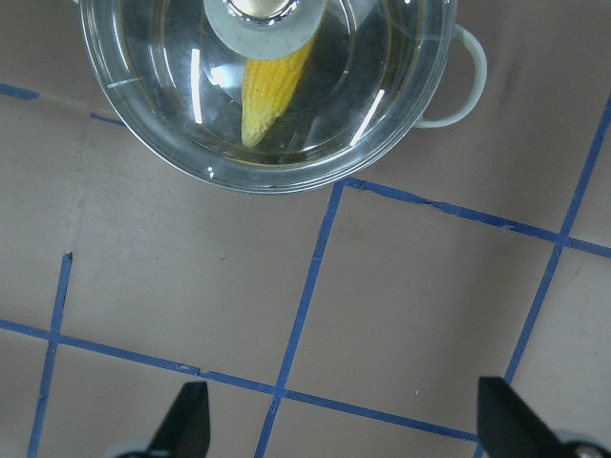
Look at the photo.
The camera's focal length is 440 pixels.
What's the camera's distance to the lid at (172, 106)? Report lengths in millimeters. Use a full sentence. From the lens, the lid at (172, 106) is about 336 mm away.
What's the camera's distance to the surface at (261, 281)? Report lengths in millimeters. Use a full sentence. From the lens, the surface at (261, 281) is about 459 mm away.
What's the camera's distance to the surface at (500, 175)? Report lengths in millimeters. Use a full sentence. From the lens, the surface at (500, 175) is about 441 mm away.
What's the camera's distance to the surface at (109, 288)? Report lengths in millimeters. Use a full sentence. From the lens, the surface at (109, 288) is about 459 mm away.
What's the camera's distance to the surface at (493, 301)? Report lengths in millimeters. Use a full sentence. From the lens, the surface at (493, 301) is about 465 mm away.
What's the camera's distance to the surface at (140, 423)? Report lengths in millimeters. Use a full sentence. From the lens, the surface at (140, 423) is about 487 mm away.
